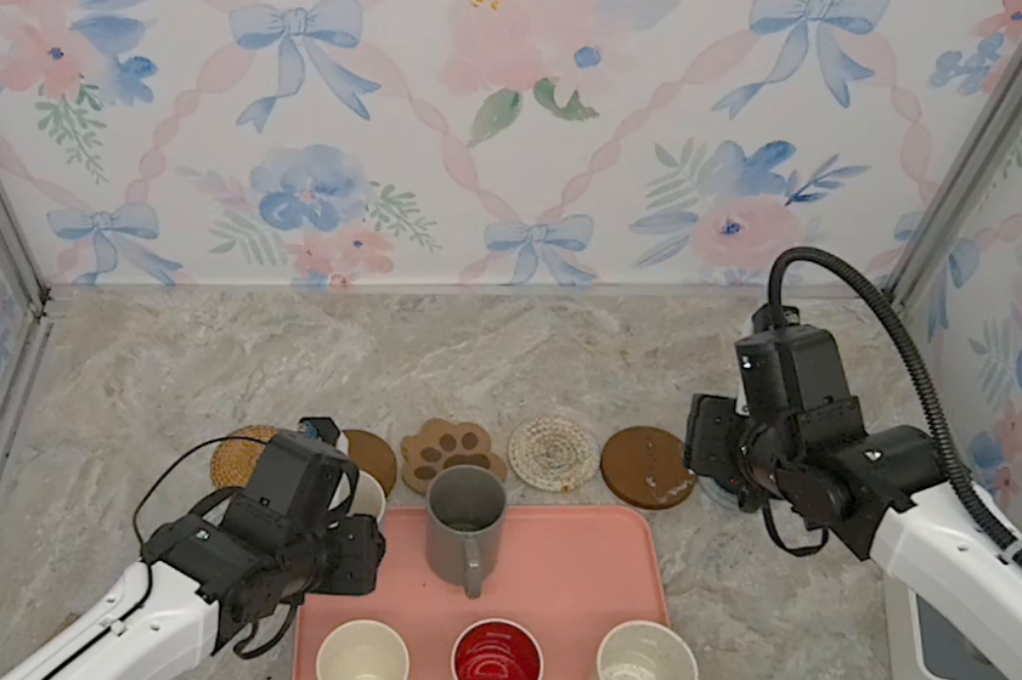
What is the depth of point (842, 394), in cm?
62.2
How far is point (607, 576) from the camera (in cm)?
96.1
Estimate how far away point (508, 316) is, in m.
1.209
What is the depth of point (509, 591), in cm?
96.5
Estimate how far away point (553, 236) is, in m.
1.204
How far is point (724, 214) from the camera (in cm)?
118.1
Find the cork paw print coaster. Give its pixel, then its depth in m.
(428, 452), 1.063 m
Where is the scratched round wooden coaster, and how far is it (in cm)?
(644, 465), 105.0 cm
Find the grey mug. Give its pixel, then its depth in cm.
(467, 504), 90.9 cm
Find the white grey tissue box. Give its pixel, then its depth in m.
(922, 645), 0.859 m
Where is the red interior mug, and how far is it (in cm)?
(498, 664), 88.3 cm
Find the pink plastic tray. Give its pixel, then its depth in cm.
(569, 577), 95.9 cm
